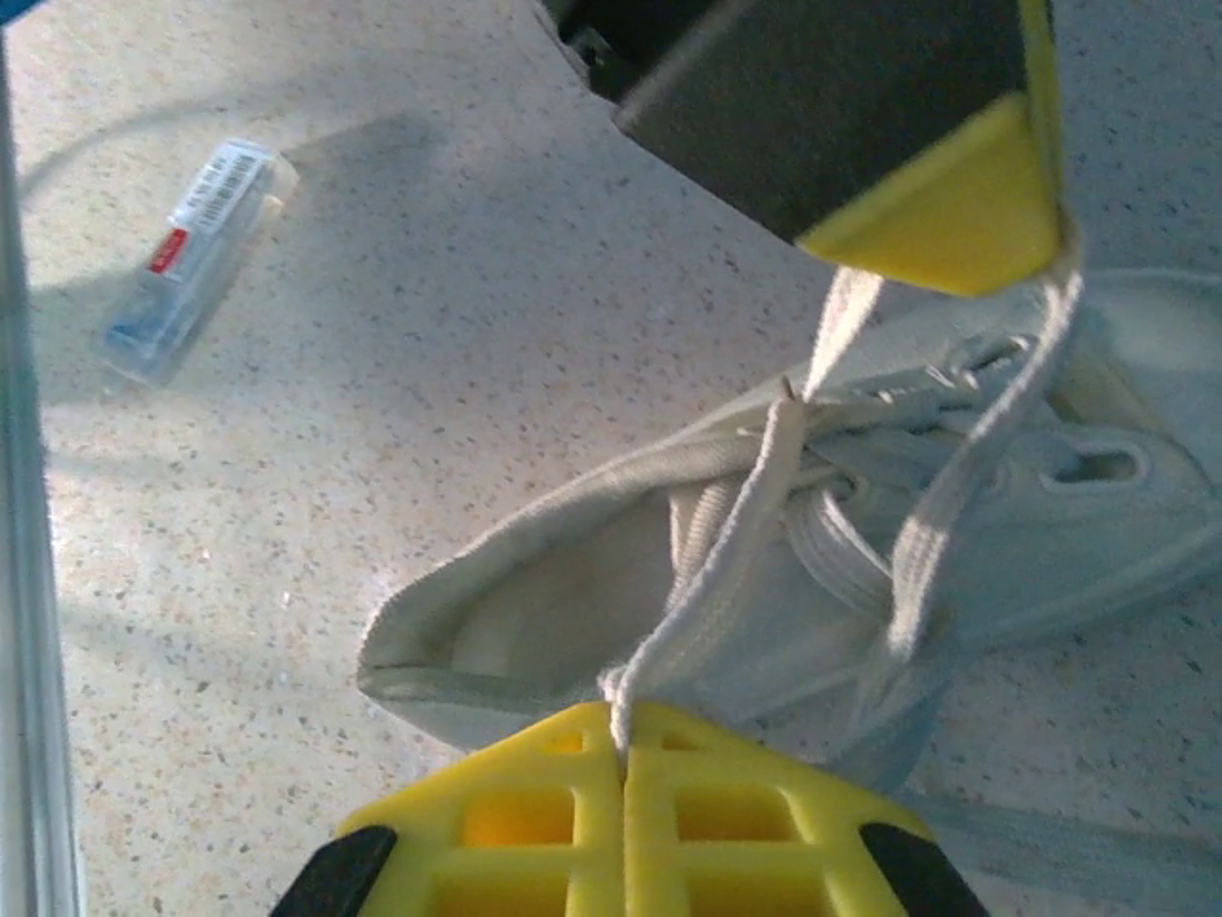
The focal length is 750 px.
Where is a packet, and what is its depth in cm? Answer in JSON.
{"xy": [191, 258], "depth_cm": 33.9}
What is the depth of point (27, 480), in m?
0.348
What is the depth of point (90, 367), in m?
0.361
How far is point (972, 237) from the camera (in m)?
0.110
